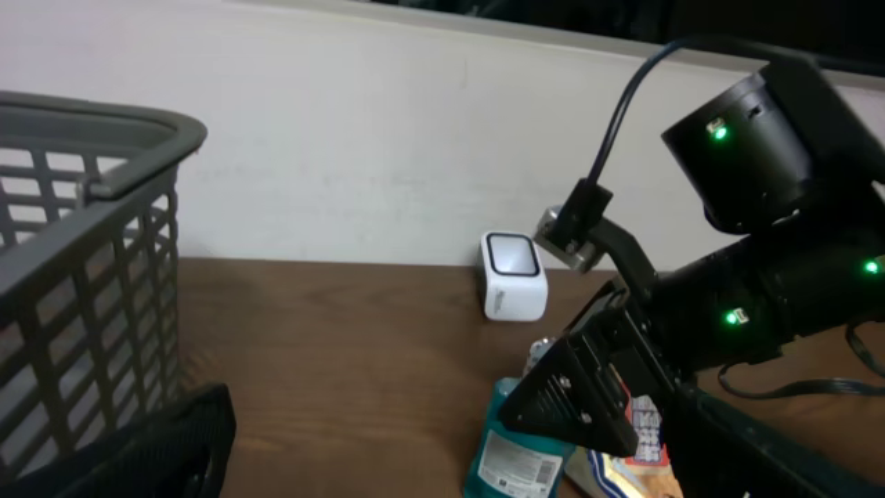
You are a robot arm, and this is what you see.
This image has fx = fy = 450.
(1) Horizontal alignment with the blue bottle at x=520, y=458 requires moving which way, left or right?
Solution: The blue bottle at x=520, y=458? right.
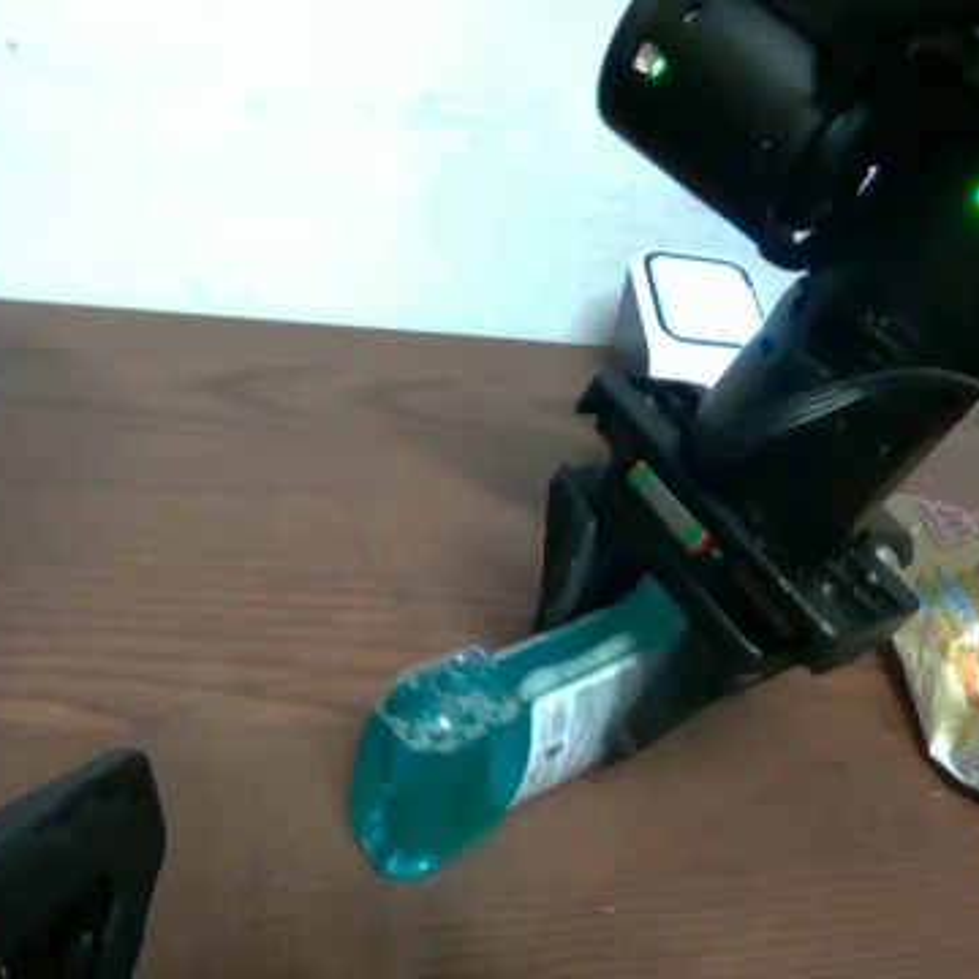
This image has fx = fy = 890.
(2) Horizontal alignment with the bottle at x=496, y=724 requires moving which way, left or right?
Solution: The bottle at x=496, y=724? left.
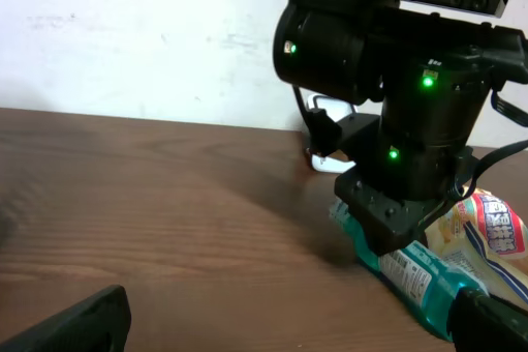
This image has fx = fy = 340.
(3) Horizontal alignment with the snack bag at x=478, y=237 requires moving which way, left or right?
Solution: The snack bag at x=478, y=237? right.
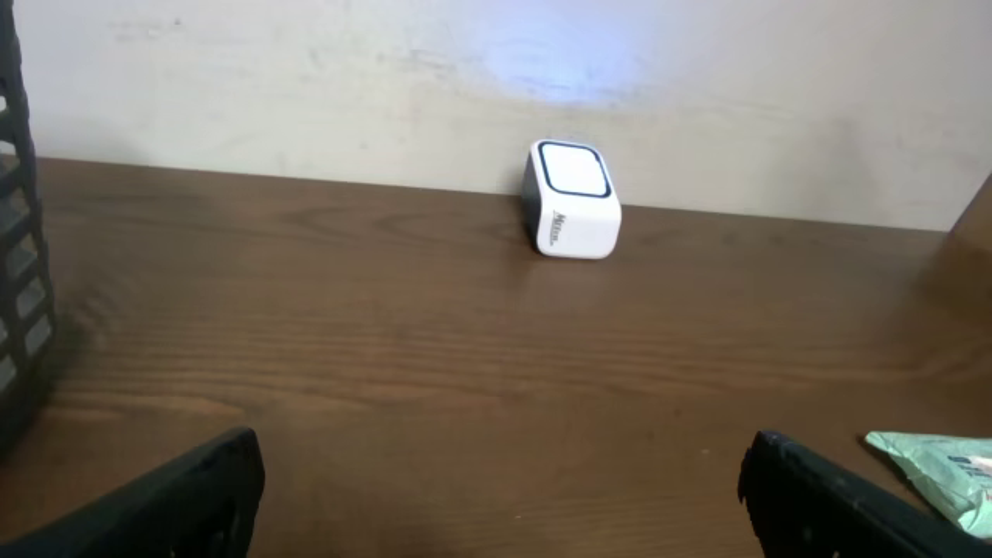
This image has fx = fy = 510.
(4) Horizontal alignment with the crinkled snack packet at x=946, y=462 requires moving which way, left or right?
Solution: The crinkled snack packet at x=946, y=462? right.
